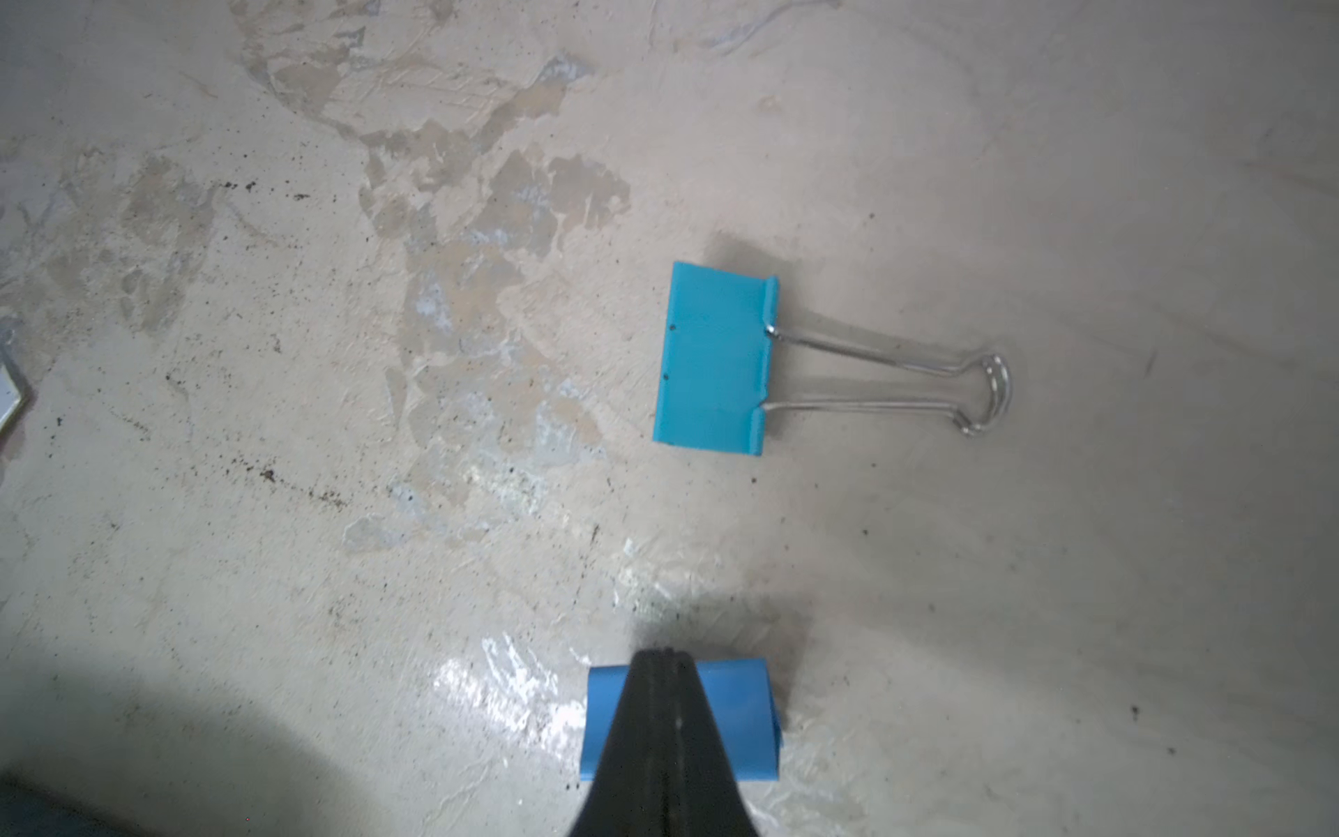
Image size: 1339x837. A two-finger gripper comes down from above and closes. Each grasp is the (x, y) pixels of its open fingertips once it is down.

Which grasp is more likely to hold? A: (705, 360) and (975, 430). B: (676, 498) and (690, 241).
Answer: B

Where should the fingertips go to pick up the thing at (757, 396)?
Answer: [[645, 363], [824, 377]]

